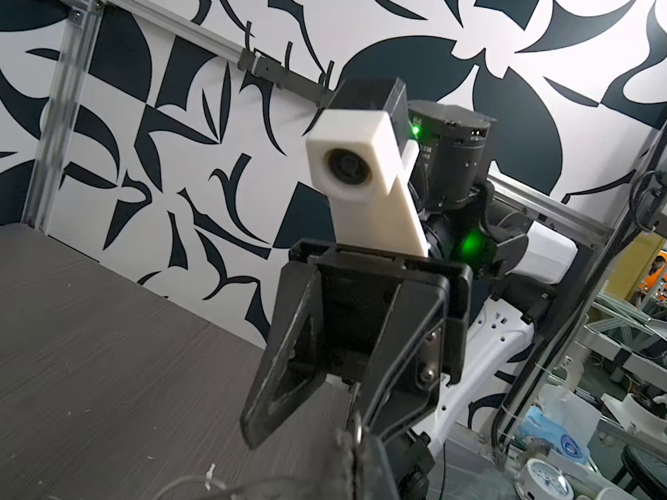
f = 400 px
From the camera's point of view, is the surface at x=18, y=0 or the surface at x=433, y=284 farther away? My answer is the surface at x=18, y=0.
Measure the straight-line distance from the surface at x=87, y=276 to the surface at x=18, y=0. ~0.431 m
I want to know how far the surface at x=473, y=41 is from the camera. Roughly 0.656 m from the viewpoint.
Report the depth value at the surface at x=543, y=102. Depth: 0.655 m.
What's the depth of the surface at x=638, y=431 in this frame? 1.059 m from the camera.
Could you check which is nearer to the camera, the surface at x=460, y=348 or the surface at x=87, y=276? It looks like the surface at x=460, y=348 is nearer.
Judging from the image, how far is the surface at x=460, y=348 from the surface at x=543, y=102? ~0.614 m
